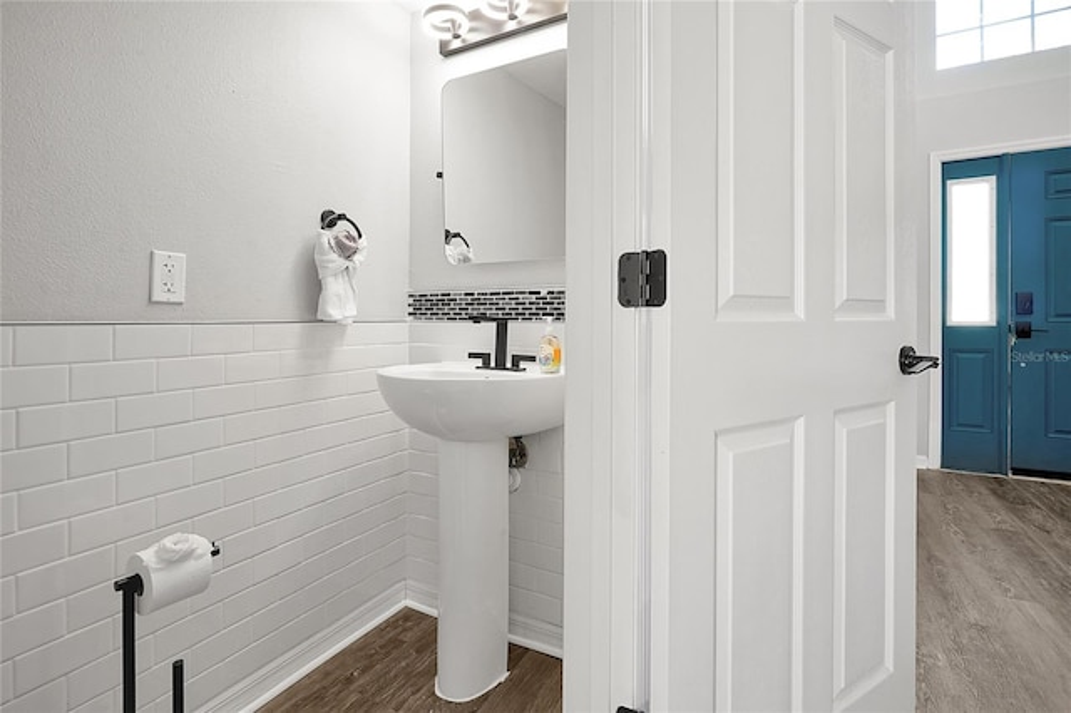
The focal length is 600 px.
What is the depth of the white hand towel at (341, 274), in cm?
175.7
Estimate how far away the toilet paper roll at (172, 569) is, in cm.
115.8
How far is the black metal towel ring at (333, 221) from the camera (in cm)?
182.1
